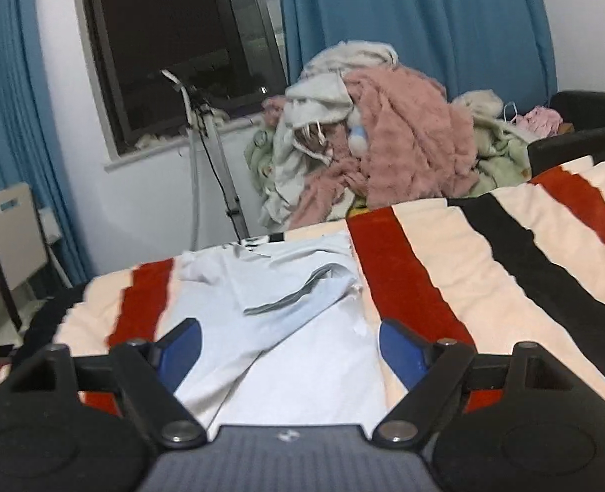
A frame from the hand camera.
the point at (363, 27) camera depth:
148 cm
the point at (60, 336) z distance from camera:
46 cm
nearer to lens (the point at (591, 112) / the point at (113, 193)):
The point at (591, 112)
